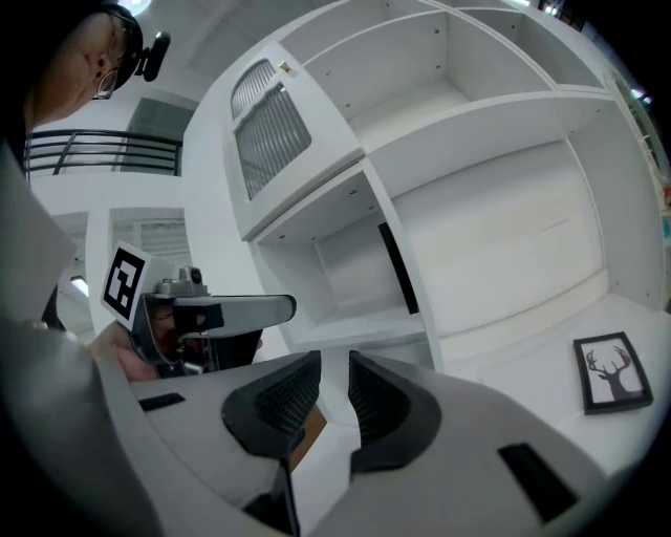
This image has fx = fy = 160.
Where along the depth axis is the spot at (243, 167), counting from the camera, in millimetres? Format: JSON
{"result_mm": 300}
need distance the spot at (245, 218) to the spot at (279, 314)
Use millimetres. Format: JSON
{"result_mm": 263}
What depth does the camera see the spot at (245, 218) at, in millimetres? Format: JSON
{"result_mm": 302}
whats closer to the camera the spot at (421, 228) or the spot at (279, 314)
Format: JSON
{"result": "spot at (279, 314)"}
